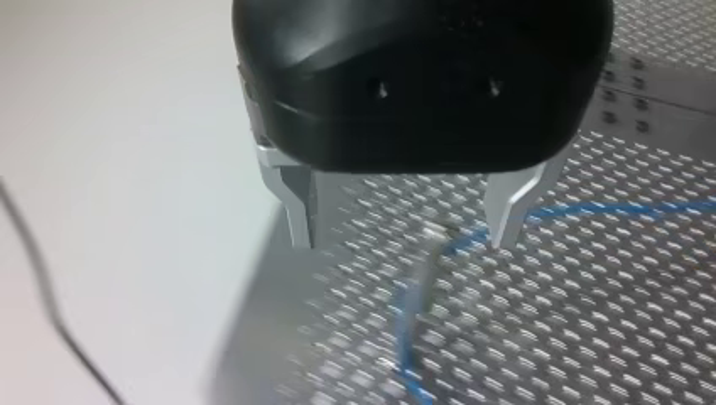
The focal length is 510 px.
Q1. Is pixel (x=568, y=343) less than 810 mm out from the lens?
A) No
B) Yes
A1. B

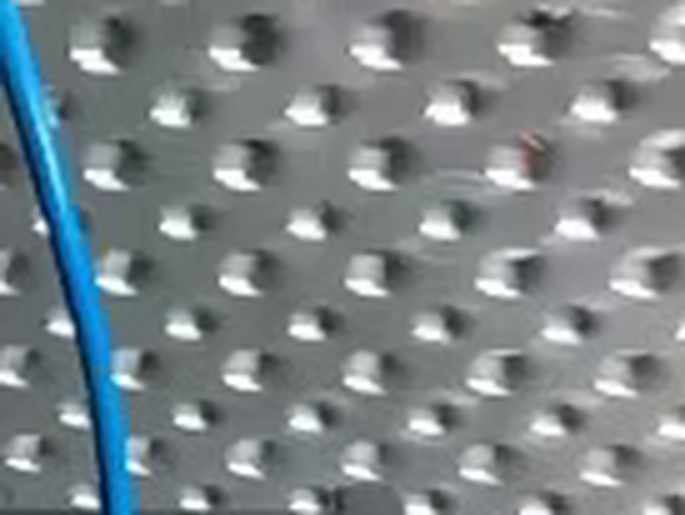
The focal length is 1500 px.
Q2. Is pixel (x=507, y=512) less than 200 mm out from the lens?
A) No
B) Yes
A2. A

